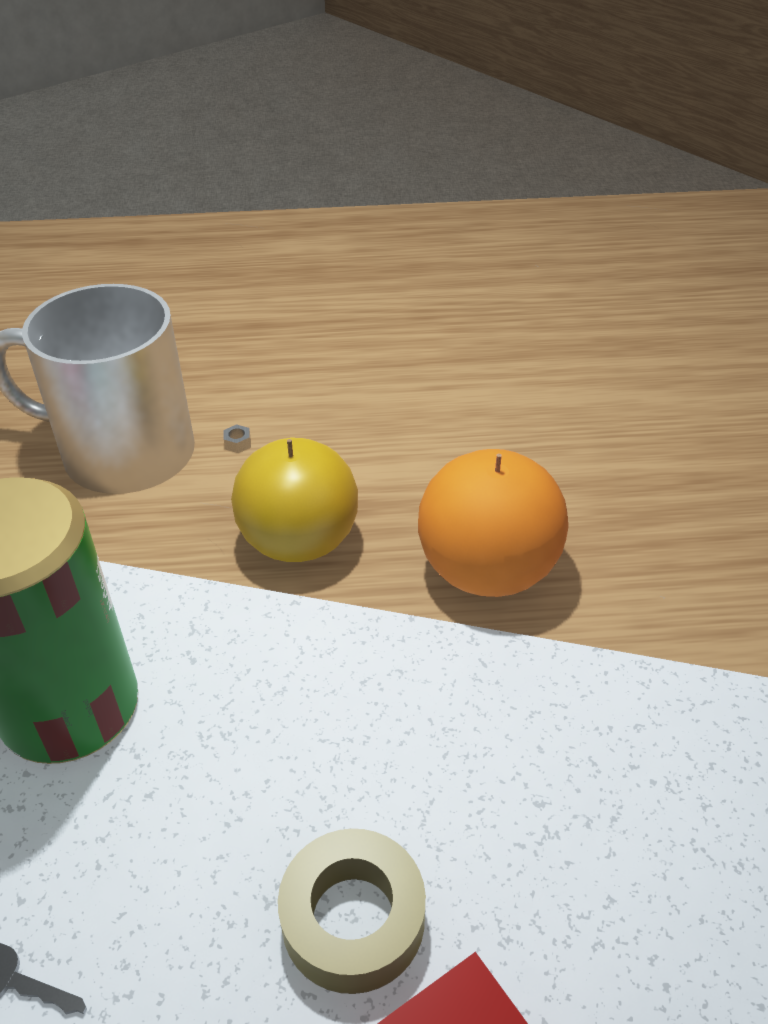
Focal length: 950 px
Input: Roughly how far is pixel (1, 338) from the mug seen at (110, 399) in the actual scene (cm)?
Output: 8.5 cm.
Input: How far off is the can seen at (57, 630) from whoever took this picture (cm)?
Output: 37.6 cm.
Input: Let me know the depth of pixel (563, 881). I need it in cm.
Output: 39.2 cm.
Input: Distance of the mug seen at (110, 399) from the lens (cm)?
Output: 51.8 cm.
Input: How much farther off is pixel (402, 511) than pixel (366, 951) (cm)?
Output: 19.8 cm.
